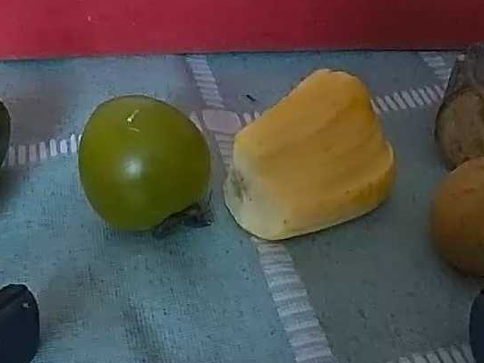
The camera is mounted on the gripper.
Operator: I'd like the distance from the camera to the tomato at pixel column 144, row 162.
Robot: 6.4 in
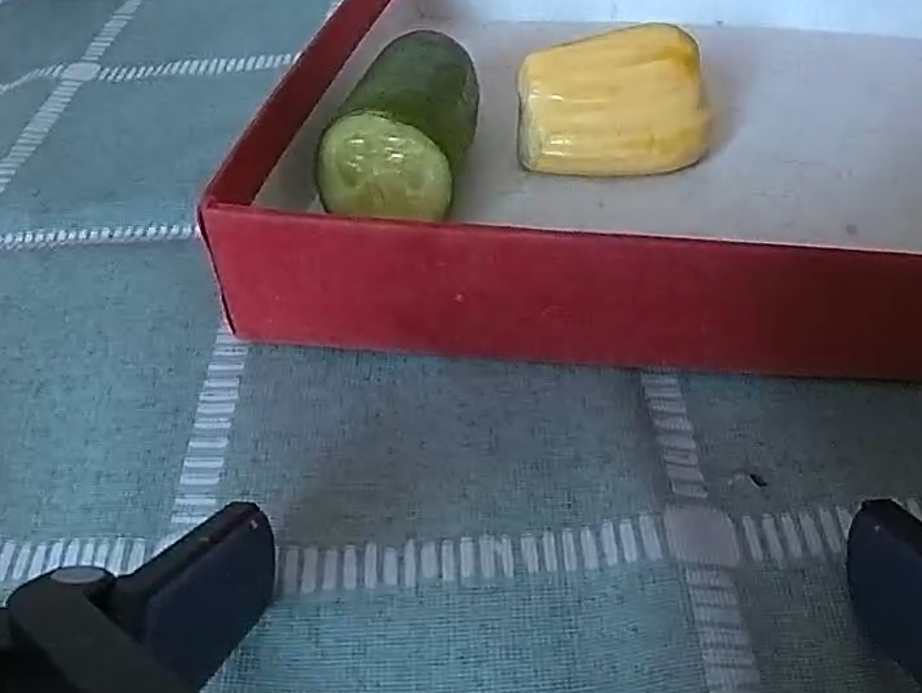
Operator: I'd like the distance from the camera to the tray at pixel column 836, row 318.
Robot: 7.0 in
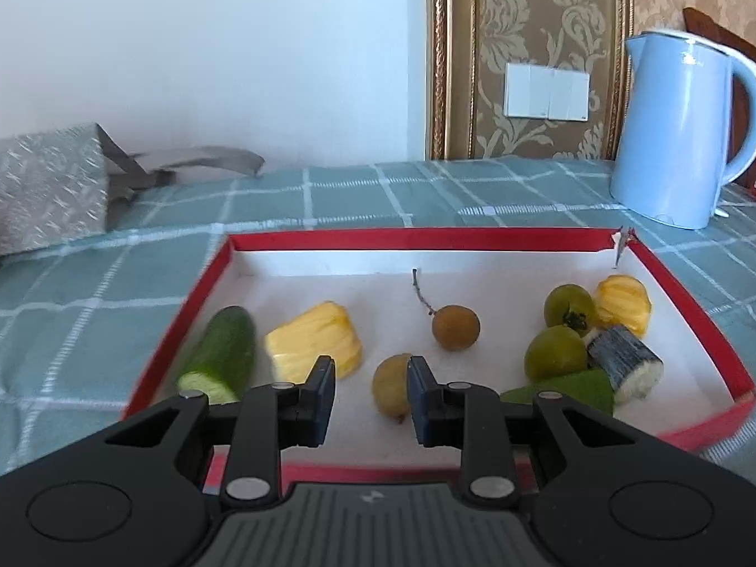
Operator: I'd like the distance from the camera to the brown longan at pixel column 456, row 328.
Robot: 8.9 in
